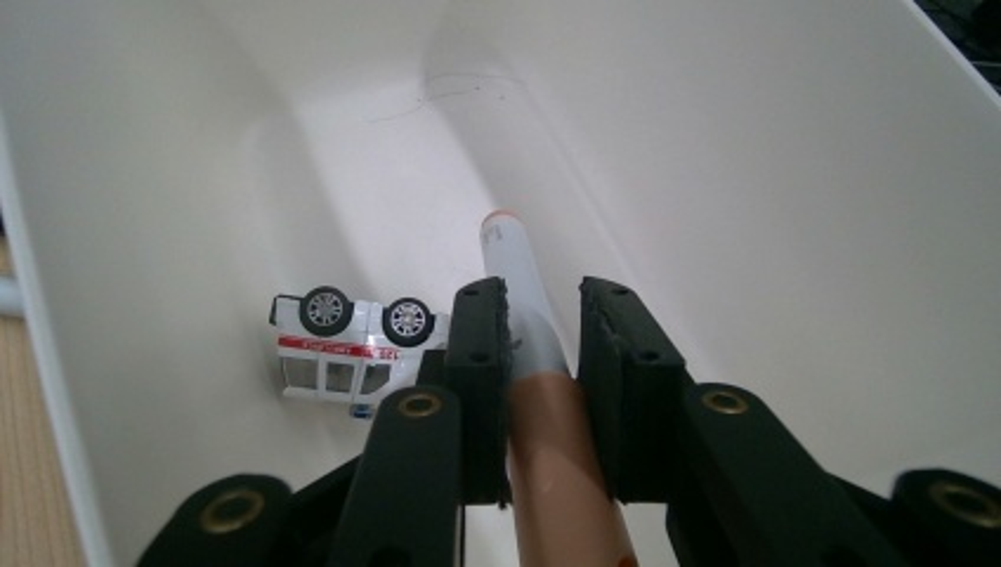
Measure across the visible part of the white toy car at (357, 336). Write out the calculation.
Physical size ≈ 3.8 cm
Edges: (348, 401), (362, 301)
Size in pixels = √((362 - 348)² + (401 - 301)²) = 101 px
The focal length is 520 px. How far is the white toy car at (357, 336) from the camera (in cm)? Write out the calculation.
Depth = focal length · physical size / size in pixels = 520 · 3.8 / 101 = 19.6 cm
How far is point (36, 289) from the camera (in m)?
0.067
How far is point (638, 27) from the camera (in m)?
0.199
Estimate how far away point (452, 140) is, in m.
0.259
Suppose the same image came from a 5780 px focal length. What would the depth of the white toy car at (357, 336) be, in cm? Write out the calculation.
Depth = focal length · physical size / size in pixels = 5780 · 3.8 / 101 = 217.5 cm
